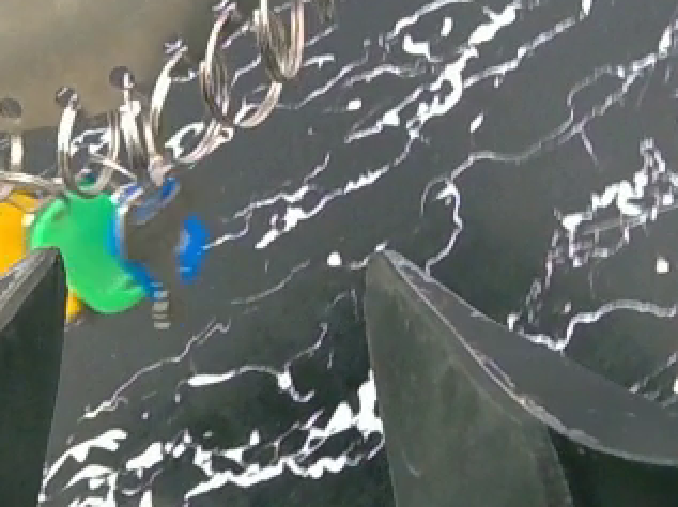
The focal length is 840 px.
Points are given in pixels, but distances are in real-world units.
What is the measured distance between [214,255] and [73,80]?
0.23m

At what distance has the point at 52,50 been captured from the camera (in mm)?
139

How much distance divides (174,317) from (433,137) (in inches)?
5.63

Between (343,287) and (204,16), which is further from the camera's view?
(343,287)

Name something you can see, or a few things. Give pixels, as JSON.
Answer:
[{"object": "dangling coloured keys", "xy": [86, 249]}]

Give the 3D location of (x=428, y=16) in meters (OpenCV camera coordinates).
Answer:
(0.046, -0.124, 0.438)

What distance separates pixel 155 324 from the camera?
0.35m

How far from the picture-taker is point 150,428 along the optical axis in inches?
12.94

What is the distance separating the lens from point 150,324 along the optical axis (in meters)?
0.36

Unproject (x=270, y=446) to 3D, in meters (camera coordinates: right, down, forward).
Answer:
(-0.026, 0.071, 0.318)

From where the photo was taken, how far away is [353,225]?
37.0 cm

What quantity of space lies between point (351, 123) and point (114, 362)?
158 millimetres

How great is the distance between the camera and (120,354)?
0.35m

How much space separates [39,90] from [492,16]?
33.1cm

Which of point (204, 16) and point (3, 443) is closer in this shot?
point (3, 443)

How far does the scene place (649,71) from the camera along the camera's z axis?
0.39 metres

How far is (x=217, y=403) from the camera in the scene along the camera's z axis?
13.06 inches
